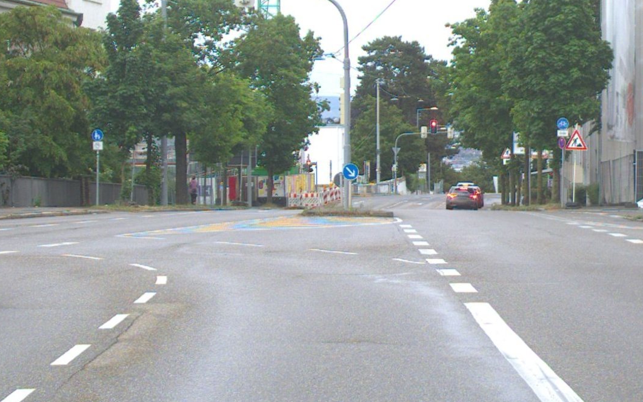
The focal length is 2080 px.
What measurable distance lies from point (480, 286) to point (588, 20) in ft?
175

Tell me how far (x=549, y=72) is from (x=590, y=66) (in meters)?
1.65

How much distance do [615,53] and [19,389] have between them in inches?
2558

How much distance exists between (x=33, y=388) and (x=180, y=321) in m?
5.11

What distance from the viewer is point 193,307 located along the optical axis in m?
19.9

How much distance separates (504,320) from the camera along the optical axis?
61.1ft

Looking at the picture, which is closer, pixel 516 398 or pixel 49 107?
pixel 516 398

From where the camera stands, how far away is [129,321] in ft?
60.3

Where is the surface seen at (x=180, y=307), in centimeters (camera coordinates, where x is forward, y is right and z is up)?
(1982, -134, -101)

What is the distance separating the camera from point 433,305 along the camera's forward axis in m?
20.6

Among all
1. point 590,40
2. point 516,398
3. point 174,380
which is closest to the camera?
point 516,398

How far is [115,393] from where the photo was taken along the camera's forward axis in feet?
42.2

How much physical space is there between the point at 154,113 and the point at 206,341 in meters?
61.7

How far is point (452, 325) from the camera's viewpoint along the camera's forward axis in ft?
59.1

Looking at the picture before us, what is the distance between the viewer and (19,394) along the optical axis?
42.7 ft

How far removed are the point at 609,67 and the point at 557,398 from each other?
64427 millimetres

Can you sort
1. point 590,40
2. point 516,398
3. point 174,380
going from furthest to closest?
point 590,40 → point 174,380 → point 516,398

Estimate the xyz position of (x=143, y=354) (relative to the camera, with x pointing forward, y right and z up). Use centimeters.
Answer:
(1543, -132, -113)

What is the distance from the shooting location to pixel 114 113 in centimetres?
7826

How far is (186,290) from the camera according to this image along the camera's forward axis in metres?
22.5

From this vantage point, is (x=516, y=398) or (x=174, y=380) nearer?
(x=516, y=398)

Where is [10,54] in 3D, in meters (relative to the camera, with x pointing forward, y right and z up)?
(80.20, -11.96, 5.62)
